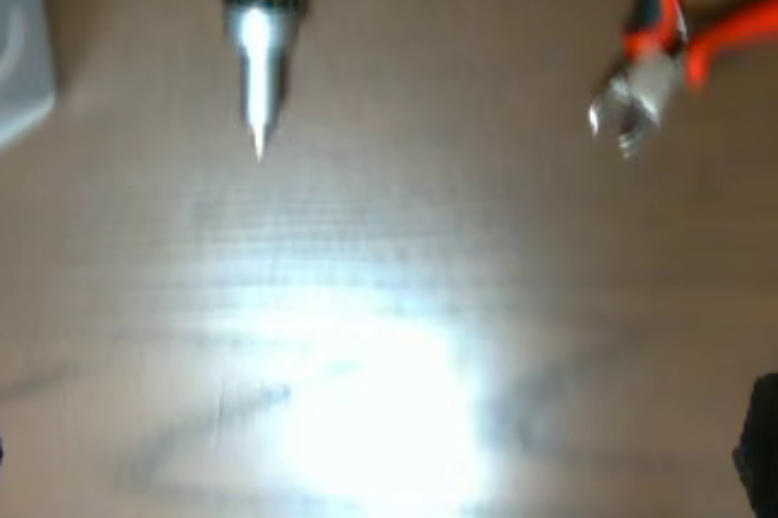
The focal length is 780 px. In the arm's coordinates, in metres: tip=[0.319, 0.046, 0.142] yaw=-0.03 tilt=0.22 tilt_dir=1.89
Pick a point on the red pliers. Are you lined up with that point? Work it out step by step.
Red pliers: at (670, 56)
Spot straight below the gripper: (402, 154)
Offset right in the picture ≈ 0.078 m
Offset up in the picture ≈ 0.032 m
Picture right, in the arm's axes = (cos(yaw), sin(yaw)) = (cos(-0.03), sin(-0.03)) = (1.000, -0.030)
Picture up, in the arm's axes = (-sin(yaw), cos(yaw)) = (0.030, 1.000)
Move = offset right * picture right + offset up * picture up = 0.078 * (1.000, -0.030) + 0.032 * (0.030, 1.000) = (0.079, 0.030) m
New position = tip + move = (0.319, 0.046) + (0.079, 0.030) = (0.398, 0.076) m
Length of the move = sqrt(0.079^2 + 0.030^2) = 0.085 m
Lined up (within 0.02 m)? 0.085 >= 0.02, so no
